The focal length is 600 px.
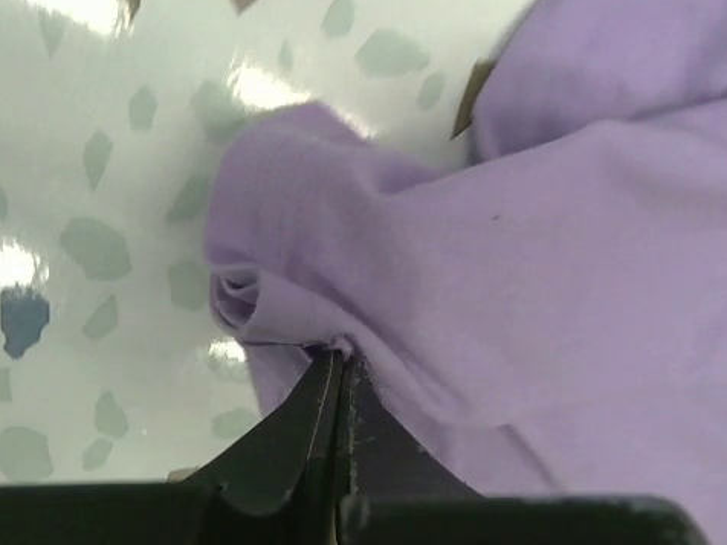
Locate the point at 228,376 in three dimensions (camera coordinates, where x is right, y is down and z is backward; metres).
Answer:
(-0.042, 0.032, -0.187)

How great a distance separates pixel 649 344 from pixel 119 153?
0.646ft

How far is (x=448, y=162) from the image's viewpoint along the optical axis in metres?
0.190

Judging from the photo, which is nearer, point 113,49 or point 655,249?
point 113,49

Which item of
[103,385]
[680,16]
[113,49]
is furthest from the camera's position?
[680,16]

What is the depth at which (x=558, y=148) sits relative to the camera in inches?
7.27

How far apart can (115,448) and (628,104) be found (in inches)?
7.94

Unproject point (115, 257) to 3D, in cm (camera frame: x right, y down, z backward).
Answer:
(-6.9, -0.4, -16.7)

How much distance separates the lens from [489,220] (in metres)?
0.190

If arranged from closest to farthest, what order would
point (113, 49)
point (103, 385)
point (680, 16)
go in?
point (113, 49) < point (103, 385) < point (680, 16)

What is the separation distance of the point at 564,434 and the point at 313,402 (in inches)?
6.11

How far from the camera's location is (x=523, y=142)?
0.194m

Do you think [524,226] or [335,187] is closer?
[335,187]

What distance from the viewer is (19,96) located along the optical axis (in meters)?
0.150

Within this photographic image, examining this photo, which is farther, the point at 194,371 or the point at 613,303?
the point at 613,303

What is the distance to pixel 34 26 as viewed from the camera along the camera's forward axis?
147 mm

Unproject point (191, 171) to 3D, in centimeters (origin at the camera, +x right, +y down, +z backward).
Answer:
(-4.8, -2.8, -16.8)

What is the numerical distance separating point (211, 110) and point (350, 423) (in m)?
0.104

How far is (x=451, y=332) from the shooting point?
7.84 inches

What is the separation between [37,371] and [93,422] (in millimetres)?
22

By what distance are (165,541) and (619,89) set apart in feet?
0.684

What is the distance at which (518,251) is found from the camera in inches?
7.74

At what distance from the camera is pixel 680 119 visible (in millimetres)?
200
